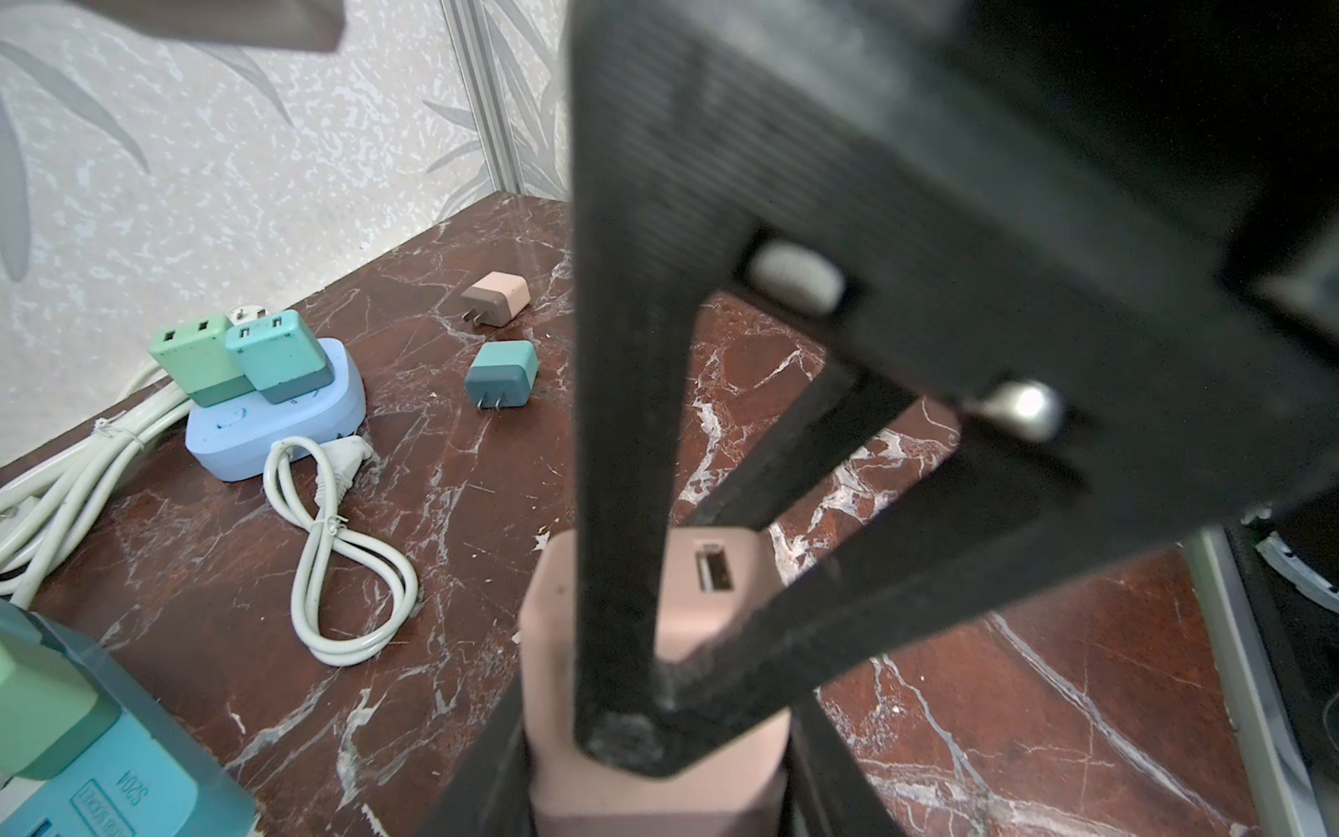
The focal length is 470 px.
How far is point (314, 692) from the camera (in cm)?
21.9
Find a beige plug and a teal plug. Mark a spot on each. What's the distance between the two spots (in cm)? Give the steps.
Beige plug: pixel (499, 294), depth ≈ 41.2 cm
Teal plug: pixel (276, 350), depth ≈ 29.9 cm
Difference in the image plane ≈ 11.8 cm
Depth difference = 41.2 - 29.9 = 11.3 cm
Total distance = √(difference in the image plane² + depth difference²) = √(11.8² + 11.3²) = 16.3 cm
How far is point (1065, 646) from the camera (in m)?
0.213
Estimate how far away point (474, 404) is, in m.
0.347
